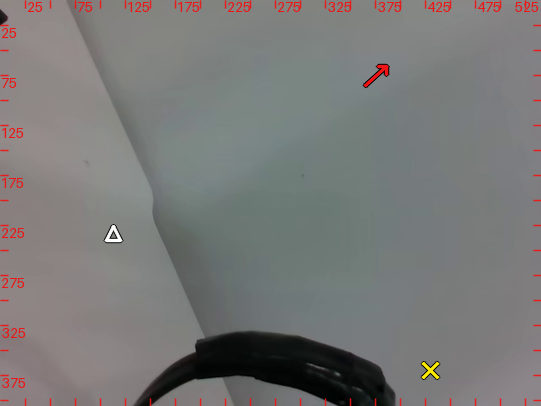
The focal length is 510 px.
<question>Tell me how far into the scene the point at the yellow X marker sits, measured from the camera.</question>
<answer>428 millimeters</answer>
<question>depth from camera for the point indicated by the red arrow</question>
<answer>510 millimeters</answer>
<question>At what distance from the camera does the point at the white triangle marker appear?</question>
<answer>470 millimeters</answer>
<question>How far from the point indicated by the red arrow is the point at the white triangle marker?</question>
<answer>308 millimeters</answer>
